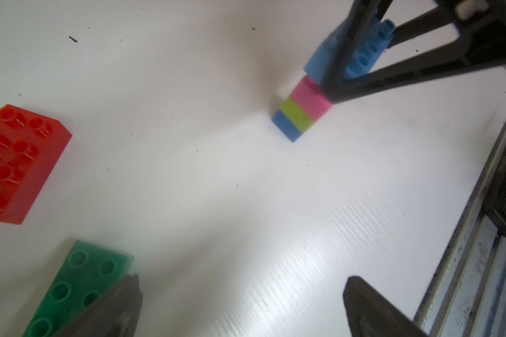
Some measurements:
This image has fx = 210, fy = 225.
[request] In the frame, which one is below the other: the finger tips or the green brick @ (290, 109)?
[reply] the finger tips
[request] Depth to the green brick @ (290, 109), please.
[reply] 7.2 inches
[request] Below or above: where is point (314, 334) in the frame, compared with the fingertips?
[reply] below
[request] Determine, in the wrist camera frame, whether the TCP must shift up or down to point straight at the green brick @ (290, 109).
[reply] up
